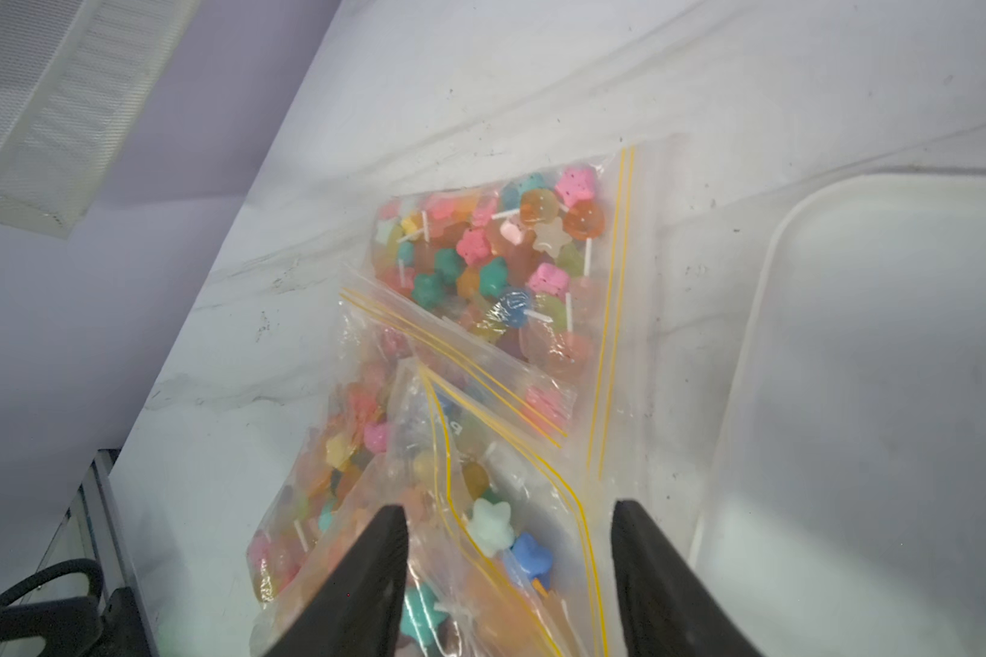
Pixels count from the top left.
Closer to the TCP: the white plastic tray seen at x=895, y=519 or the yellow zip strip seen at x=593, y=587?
the yellow zip strip
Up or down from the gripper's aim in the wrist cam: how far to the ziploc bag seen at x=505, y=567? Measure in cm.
down: 9.6 centimeters
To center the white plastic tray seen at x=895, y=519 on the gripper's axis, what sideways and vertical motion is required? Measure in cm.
right: 13.0 centimeters, then down: 3.5 centimeters
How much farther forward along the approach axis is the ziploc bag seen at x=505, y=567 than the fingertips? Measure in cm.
about 4.9 centimeters
